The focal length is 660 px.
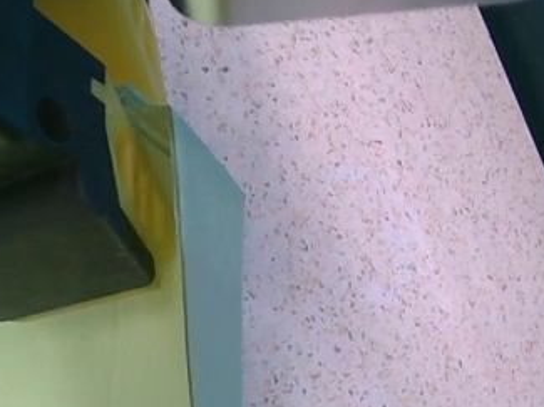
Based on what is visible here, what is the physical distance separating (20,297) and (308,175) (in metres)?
0.213

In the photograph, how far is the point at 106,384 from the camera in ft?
0.436

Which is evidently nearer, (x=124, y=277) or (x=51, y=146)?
(x=51, y=146)

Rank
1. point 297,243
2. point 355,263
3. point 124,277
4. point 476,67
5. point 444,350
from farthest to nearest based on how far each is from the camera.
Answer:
point 476,67
point 444,350
point 355,263
point 297,243
point 124,277

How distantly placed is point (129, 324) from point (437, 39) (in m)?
0.360

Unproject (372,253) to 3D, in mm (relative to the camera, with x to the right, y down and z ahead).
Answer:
(48, 25, 329)

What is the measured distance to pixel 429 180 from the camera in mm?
383

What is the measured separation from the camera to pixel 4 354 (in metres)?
0.153

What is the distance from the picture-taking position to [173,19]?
0.284 m

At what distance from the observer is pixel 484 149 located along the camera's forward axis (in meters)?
0.438

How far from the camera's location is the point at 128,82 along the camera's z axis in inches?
5.17

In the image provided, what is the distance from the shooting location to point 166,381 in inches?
4.87

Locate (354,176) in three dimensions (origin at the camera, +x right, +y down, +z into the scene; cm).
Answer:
(4.0, -1.3, 33.8)

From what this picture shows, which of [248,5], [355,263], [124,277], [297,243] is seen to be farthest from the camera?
[355,263]

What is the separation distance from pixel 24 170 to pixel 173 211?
46 millimetres

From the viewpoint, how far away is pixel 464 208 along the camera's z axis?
40.0cm

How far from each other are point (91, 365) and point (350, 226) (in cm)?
20.4

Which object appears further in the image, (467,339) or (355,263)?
(467,339)

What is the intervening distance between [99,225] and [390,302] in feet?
0.841

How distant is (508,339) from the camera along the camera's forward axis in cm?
39.1

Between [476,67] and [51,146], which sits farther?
[476,67]

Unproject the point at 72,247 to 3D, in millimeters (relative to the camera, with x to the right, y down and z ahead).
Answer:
(-30, 6, 94)

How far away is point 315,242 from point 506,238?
17.2 cm
